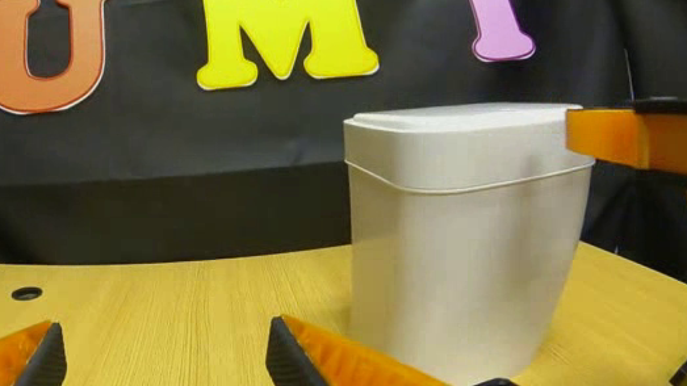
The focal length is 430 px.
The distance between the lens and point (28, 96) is 550 mm.
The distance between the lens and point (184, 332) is 457 mm.
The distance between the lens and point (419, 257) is 291 mm.
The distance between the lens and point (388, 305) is 331 mm.
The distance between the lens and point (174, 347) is 422 mm.
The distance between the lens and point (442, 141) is 259 mm.
